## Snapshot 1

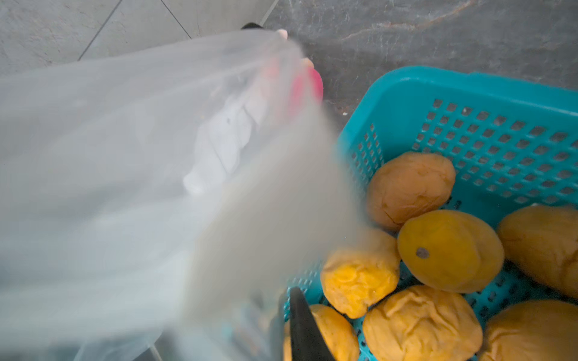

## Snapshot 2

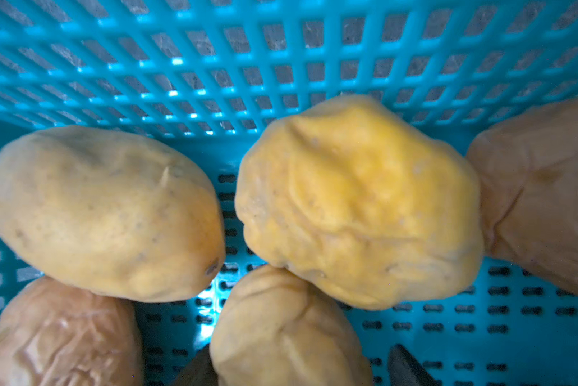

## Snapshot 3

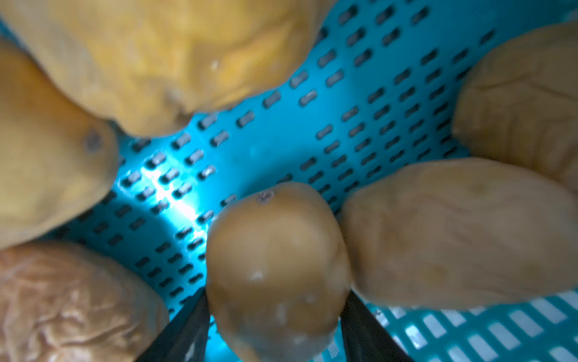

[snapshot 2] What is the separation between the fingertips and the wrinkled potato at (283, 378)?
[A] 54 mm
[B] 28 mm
B
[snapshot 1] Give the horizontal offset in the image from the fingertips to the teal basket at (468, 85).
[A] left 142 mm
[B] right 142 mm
B
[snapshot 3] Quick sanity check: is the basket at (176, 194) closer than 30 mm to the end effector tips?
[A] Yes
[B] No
B
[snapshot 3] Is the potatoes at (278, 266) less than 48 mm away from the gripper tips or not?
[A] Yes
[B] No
A
